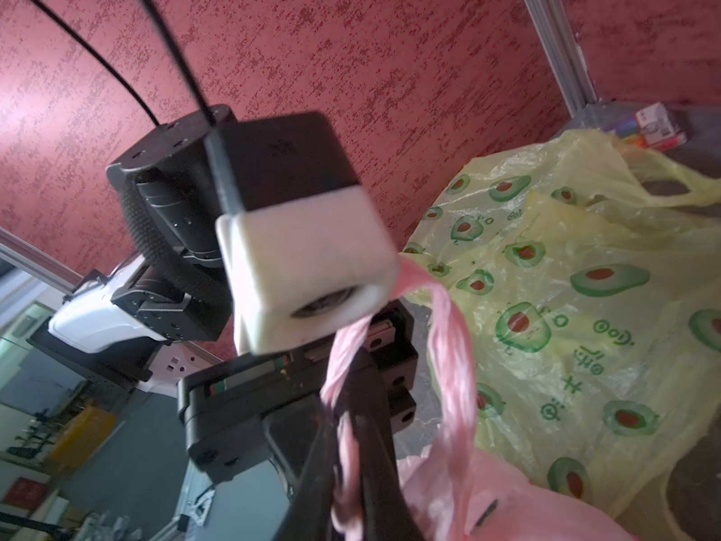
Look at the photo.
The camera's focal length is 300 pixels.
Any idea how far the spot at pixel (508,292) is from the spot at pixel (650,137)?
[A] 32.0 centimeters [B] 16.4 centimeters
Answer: [A] 32.0 centimeters
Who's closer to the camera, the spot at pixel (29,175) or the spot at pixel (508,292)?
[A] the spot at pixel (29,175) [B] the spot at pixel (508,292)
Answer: [B] the spot at pixel (508,292)
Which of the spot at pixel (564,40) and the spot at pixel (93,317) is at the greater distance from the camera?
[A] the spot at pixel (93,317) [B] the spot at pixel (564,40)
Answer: [B] the spot at pixel (564,40)
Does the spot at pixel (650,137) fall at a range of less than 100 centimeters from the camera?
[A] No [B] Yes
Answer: [B] Yes
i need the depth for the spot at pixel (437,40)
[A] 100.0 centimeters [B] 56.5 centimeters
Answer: [B] 56.5 centimeters
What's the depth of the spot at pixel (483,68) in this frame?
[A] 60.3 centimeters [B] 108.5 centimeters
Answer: [A] 60.3 centimeters
